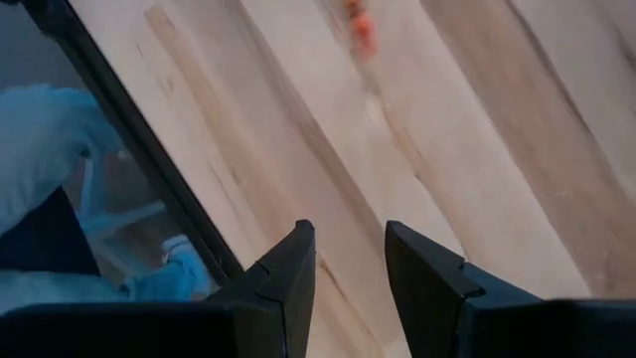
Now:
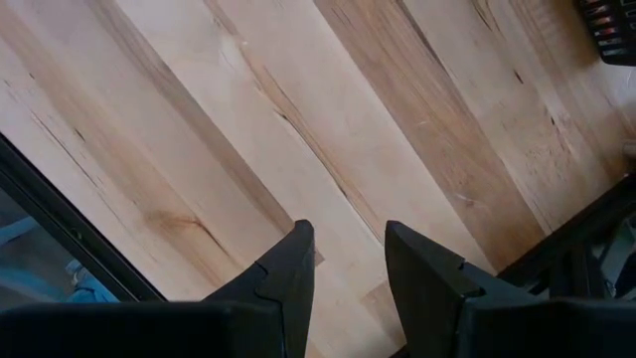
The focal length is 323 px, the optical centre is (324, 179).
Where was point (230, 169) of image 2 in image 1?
[359, 219]
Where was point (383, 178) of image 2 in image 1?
[510, 245]
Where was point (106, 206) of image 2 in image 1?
[247, 239]
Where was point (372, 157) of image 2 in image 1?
[501, 223]
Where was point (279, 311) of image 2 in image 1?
on the gripper
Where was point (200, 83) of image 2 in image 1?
[343, 139]
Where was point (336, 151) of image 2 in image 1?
[464, 213]
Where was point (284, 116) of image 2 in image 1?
[417, 175]
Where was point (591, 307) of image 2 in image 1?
on the gripper
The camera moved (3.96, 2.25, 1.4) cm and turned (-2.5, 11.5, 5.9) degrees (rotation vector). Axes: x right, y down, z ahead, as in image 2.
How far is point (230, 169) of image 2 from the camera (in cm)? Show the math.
Same point in image 1: (359, 219)
Lens distortion: small
With the camera's turn undone = (359, 219) rotated by (2.5, -11.5, -5.9) degrees = (297, 204)
Shift in x = 297 - 230 = 67 px
Pixels from centre = 297 - 324 = -27 px
Depth = (focal length × move right - pixels from centre × move ahead) / shift = (323 × 3.96 - (-27) × 1.4) / 67 = (1279.08 - (-37.8)) / 67 = 1316.88 / 67 = 19.7 cm
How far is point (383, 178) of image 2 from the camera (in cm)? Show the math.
Same point in image 1: (510, 245)
Lens distortion: small
With the camera's turn undone = (510, 245) rotated by (2.5, -11.5, -5.9) degrees = (435, 211)
Shift in x = 435 - 383 = 52 px
Pixels from centre = 435 - 324 = 111 px
Depth = (focal length × move right - pixels from centre × move ahead) / shift = (323 × 3.96 - 111 × 1.4) / 52 = (1279.08 - 155.4) / 52 = 1123.68 / 52 = 21.6 cm
